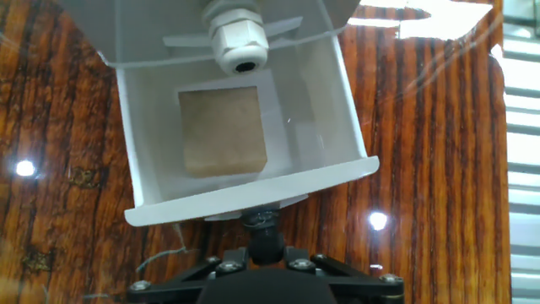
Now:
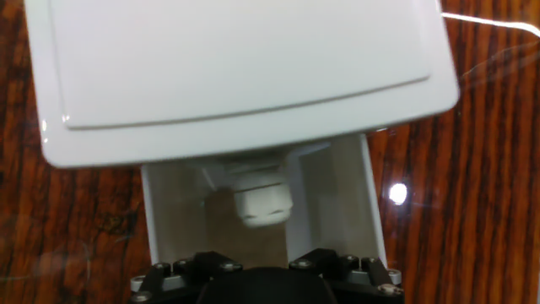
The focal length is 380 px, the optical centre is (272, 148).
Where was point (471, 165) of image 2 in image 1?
[436, 112]
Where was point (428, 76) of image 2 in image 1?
out of view
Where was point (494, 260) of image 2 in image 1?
[466, 202]
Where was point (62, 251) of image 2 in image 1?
[30, 206]
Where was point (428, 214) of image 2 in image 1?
[399, 159]
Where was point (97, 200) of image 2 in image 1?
[68, 154]
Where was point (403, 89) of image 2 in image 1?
out of view
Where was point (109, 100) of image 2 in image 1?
out of view
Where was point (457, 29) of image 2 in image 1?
out of view
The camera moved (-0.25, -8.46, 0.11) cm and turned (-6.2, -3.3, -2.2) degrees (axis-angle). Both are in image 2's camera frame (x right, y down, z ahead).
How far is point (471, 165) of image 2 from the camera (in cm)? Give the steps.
Same point in image 1: (436, 112)
Lens distortion: small
With the camera's turn undone = (436, 112) rotated by (6.2, 3.3, 2.2) degrees = (468, 75)
Shift in y = 75 - 165 = -90 px
Pixels from centre = 75 - 148 = -73 px
Depth = (focal length * move down - pixels from centre * move ahead) / shift = (380 * (-8.46) - (-73) * 0.11) / (-90) = (-3214.8 - (-8.03)) / (-90) = -3206.77 / (-90) = 35.6 cm
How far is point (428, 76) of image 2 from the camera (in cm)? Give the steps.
Same point in image 1: out of view, so can't triangulate
Depth ≈ 16.1 cm
